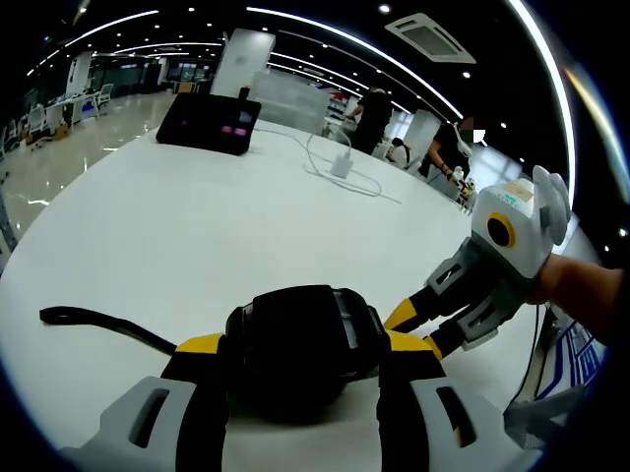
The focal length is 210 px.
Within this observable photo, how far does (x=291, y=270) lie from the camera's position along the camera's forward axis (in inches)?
8.67

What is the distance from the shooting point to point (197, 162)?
0.34 meters

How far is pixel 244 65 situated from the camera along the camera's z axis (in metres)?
3.27

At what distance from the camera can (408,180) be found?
0.98 metres

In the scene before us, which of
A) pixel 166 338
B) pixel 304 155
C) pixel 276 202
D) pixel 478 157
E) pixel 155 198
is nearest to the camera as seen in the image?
pixel 166 338

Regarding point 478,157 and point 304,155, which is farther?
point 478,157

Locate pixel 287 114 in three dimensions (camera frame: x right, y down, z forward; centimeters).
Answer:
(-11.6, -68.4, 100.3)

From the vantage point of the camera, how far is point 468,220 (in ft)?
3.18

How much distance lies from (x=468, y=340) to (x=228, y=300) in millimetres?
199

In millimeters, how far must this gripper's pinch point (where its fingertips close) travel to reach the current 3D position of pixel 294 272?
108

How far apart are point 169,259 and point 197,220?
0.225 feet

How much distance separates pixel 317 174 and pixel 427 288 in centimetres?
39.1

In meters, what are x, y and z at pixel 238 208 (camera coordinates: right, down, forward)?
(-0.096, -0.041, 0.273)

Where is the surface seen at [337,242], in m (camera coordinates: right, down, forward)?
(0.039, 0.005, 0.290)

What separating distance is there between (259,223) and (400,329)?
204mm

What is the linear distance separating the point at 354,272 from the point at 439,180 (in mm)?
1498

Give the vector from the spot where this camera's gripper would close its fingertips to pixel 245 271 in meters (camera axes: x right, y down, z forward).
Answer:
(-0.066, -0.026, 0.082)

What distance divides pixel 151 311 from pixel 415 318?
0.726ft

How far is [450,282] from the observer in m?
0.15

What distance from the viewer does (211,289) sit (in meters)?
0.17

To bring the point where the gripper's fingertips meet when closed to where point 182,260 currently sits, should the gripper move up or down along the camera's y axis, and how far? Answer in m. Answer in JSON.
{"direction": "up", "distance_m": 0.038}

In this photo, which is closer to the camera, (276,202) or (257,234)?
(257,234)

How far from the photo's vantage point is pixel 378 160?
1101 mm

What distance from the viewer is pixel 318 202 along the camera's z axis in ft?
1.21

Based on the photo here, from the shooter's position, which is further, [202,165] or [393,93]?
[393,93]

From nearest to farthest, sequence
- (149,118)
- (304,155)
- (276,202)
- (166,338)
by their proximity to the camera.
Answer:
(166,338) → (276,202) → (304,155) → (149,118)

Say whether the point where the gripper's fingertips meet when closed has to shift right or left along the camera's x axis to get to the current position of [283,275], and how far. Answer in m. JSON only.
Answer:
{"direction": "left", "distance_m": 0.029}
